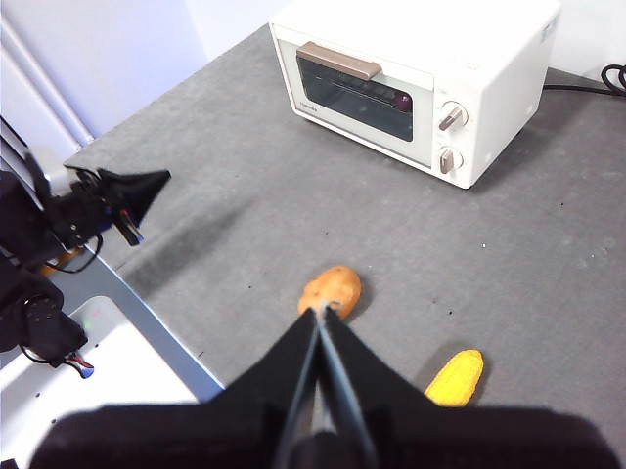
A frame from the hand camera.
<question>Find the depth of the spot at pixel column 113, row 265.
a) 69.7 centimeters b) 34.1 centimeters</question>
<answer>a</answer>
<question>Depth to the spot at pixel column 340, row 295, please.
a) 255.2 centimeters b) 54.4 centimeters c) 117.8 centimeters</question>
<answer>b</answer>
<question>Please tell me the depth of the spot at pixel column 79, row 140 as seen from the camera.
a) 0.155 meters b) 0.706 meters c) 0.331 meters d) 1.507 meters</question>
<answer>d</answer>
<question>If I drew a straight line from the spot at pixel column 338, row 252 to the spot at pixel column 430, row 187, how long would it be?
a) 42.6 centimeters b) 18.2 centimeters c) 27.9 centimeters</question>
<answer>b</answer>
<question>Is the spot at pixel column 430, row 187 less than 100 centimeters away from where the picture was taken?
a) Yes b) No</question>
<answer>a</answer>
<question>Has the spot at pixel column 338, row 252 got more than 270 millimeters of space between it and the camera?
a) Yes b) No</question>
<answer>a</answer>
